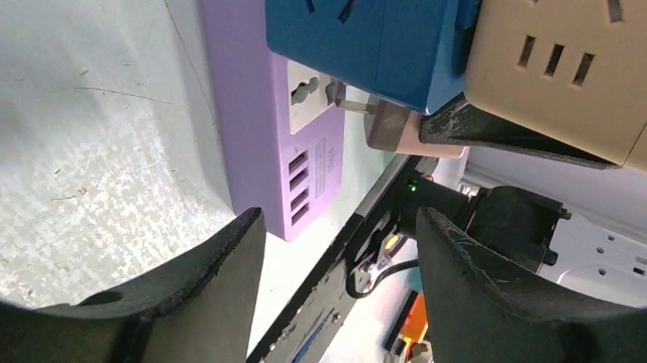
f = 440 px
Q1. If this photo were flipped left-to-right, would the purple power strip near (283, 165) appear to the left or right of the plug near (622, 62)?
A1. Right.

Q2. If you guide a person facing the camera toward the plug near (622, 62) by clock directions, with 12 straight ahead, is it closer to 3 o'clock or 9 o'clock?
A2. 9 o'clock.

Q3. Which of the plug near (622, 62) or the purple power strip near (283, 165) leaves more empty space between itself and the bottom of the image?
A3. The plug.

Q4. Scanning this photo from bottom to top, which do you reach first, the plug near (622, 62) or the purple power strip near (283, 165)?
A4. The purple power strip.

Q5. Pulled directly away from the camera, would the purple power strip near (283, 165) lead the way ahead of the plug near (622, 62)?
A5. Yes.

